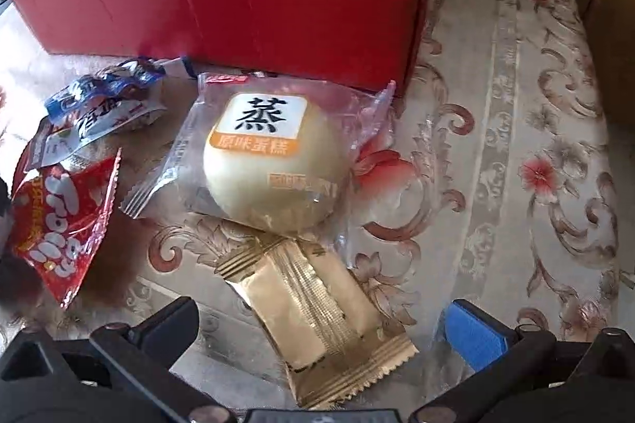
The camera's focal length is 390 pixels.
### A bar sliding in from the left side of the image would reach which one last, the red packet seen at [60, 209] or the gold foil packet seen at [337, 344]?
The gold foil packet

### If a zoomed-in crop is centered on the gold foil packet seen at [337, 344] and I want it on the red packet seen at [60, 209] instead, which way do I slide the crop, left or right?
Left

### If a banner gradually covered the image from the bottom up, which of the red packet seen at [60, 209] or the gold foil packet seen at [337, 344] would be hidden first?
The gold foil packet

